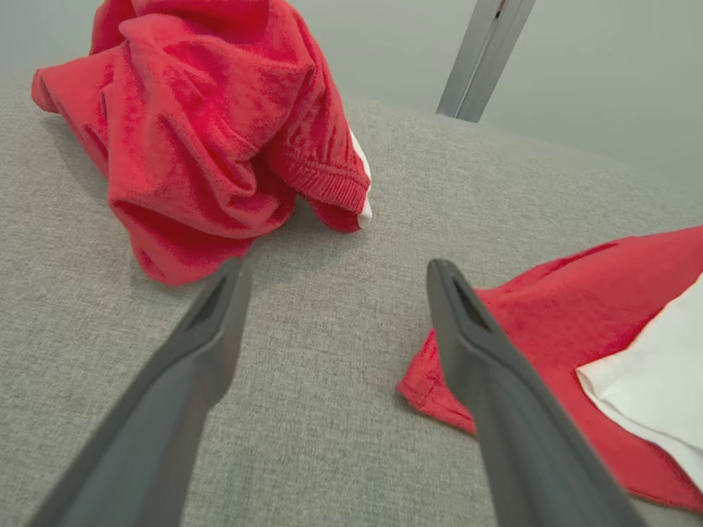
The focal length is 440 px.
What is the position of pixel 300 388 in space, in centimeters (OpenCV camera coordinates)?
(-2.1, 5.1, 18.0)

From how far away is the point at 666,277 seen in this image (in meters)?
0.235

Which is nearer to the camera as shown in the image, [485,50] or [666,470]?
[666,470]

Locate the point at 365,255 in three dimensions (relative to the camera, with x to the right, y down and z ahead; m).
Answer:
(0.007, -0.005, 0.237)

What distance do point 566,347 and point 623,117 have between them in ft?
2.076

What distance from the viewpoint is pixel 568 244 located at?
0.284 meters

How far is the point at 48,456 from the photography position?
0.475 feet

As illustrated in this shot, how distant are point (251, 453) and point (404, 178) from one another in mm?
199

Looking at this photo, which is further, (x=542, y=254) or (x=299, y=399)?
(x=542, y=254)

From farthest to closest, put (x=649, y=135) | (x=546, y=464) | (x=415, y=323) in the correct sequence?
(x=649, y=135), (x=415, y=323), (x=546, y=464)

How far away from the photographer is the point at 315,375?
185 mm

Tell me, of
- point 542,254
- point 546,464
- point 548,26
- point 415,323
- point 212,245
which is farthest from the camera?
point 548,26

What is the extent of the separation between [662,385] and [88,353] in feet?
0.817

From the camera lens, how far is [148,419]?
64 mm

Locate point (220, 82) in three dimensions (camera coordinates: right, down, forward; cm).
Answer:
(-4.7, -6.5, 15.2)

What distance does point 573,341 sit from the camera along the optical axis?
0.211 m

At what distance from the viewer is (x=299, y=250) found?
0.229 meters

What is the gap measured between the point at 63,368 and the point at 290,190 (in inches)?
4.66

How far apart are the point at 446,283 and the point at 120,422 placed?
0.215ft

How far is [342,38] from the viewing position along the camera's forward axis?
644 mm

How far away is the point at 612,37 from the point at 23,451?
0.769 m

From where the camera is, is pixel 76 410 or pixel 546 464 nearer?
pixel 546 464

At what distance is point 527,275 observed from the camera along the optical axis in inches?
9.62
